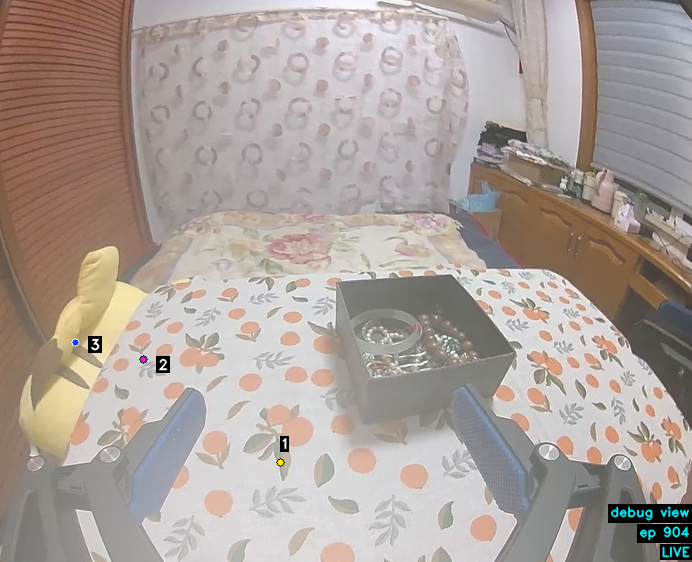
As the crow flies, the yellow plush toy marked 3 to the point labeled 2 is 23.6cm.
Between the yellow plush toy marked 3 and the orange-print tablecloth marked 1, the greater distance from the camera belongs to the yellow plush toy.
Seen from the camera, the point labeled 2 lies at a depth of 26.3cm.
